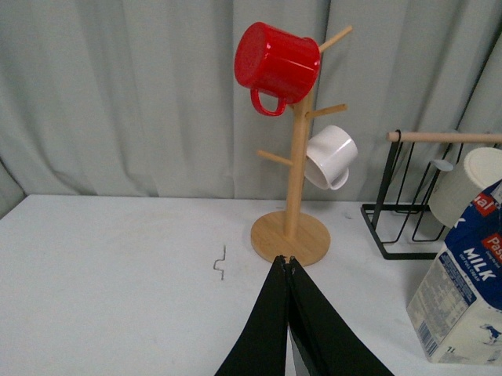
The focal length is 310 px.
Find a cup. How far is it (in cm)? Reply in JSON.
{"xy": [276, 63], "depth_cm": 30.7}
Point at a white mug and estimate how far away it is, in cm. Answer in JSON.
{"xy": [332, 150], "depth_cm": 42.4}
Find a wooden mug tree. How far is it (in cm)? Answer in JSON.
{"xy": [290, 233], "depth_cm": 48.1}
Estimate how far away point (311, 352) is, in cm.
6.8
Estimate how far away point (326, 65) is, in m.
0.42
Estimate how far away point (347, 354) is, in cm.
6.2
